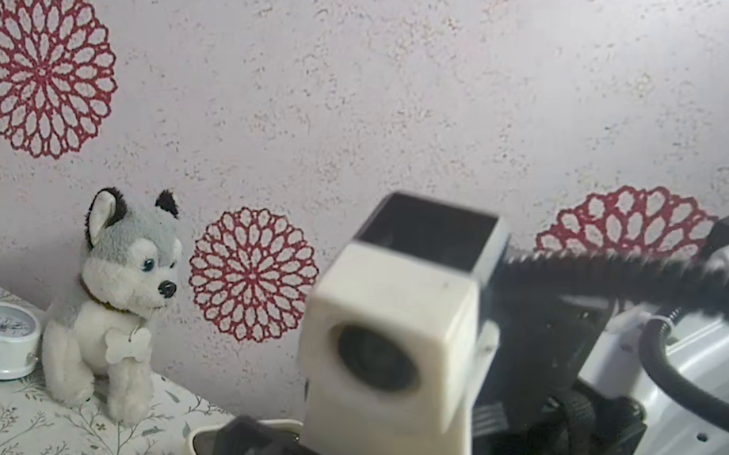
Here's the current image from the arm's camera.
> Please determine how far apart the point at (463, 65) and the point at (689, 155) are. Answer in centimetres.
25.0 centimetres
> Please determine how far apart the point at (427, 149) and the point at (249, 159) are. Answer in centimetres.
21.0 centimetres
> Please determine how far apart the point at (253, 380) and the point at (27, 397) are. Answer in centimetres.
30.3 centimetres
> Tell me: the point at (27, 397) or the point at (463, 65), which is nearer the camera?
The point at (27, 397)
> In this picture, how far from the camera is the point at (249, 159)? Answer in centimetres.
66.7 centimetres
> Along the viewing direction, how far away is the point at (689, 155)? Answer in centimetres.
69.9 centimetres
> Report the depth value at the point at (299, 172). Answer in centimetres.
67.2 centimetres
> How far is the point at (427, 149) from me, looking through this camera? Answer in centimetres.
67.8 centimetres
